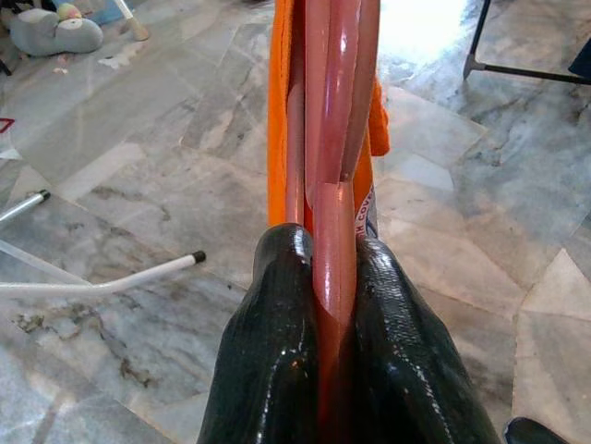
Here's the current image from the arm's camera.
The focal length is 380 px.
**State how much farther from the camera the spot at <203, 133> is than the pink bar at <336, 139>. Report lengths in cm. Round it.**
Approximately 107cm.

**Find the depth of the spot at <116, 152>. Report lengths in cm. Round it.**
Approximately 114cm.

**Report the depth value at the spot at <227, 252>. Report lengths in cm. Round it.**
Approximately 89cm.

